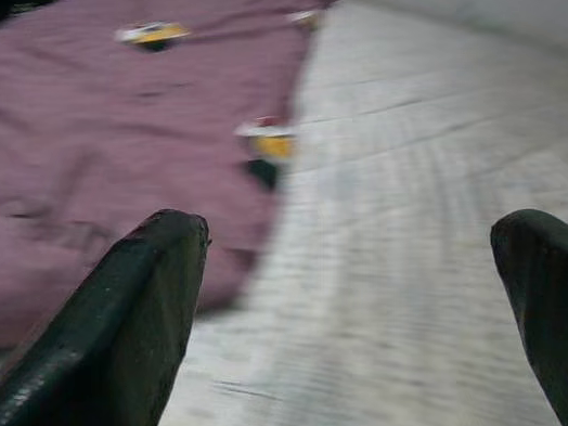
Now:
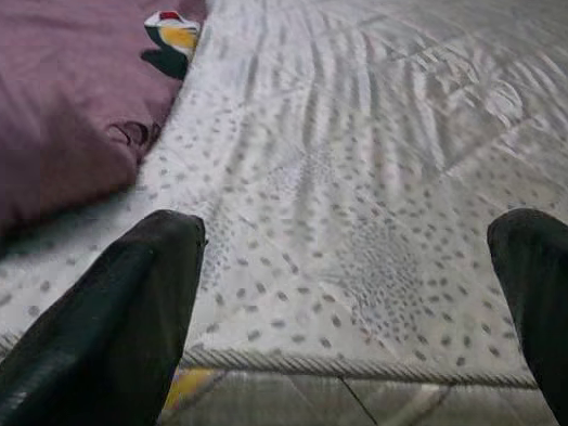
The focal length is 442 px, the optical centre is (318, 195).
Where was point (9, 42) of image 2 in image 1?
[116, 152]
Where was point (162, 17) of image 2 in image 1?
[259, 125]
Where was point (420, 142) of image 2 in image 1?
hidden
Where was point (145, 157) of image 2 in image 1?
[250, 289]
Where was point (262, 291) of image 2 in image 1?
out of view
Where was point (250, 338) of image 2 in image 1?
out of view
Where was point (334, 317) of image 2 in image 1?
out of view
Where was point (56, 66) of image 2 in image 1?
[162, 180]
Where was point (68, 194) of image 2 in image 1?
hidden
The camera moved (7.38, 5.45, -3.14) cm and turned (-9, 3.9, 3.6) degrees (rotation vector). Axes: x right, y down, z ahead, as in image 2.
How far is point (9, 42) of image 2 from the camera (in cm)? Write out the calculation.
Match in image 1: (116, 152)
Lens distortion: small
Corrected for the turn = (116, 152) rotated by (9, -3.9, -3.6) degrees = (68, 92)
Parallax in x = 68 - 9 = 59 px
Pixels from centre = 68 - 318 = -250 px
Depth = (focal length · move right - pixels from centre · move ahead) / parallax = (442 · 7.38 - (-250) · (-3.14)) / 59 = (3261.96 - 785) / 59 = 2476.96 / 59 = 42.0 cm
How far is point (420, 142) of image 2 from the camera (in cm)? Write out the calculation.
Match in image 1: hidden, so can't triangulate
Depth by eye ≈ 47.1 cm
